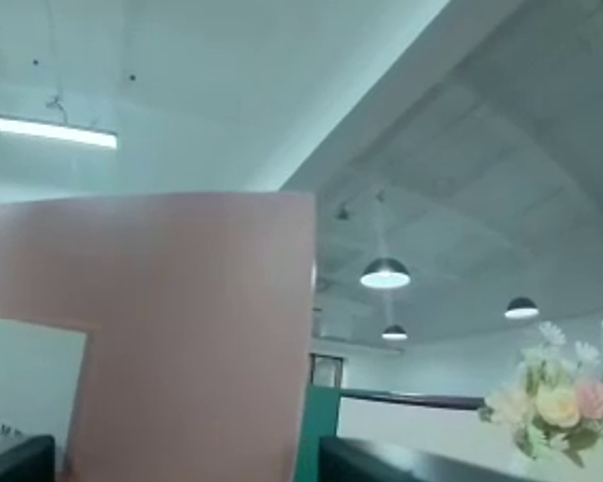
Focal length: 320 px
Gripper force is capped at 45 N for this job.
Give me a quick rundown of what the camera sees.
The camera is looking up at a pale ceiling with a strip light on the left and dome-shaped pendant lamps on the right. A large pinkish panel fills much of the left side, and a bunch of pale flowers sits at the lower right. Dark shapes show along the bottom edge.

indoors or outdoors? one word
Indoors

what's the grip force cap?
45 N

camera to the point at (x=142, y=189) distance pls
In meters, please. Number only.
4.08

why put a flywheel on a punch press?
It stores energy between strokes and releases it quickly when the punch hits the work.

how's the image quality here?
Soft and a bit blurry

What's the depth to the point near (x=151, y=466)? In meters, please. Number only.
0.07

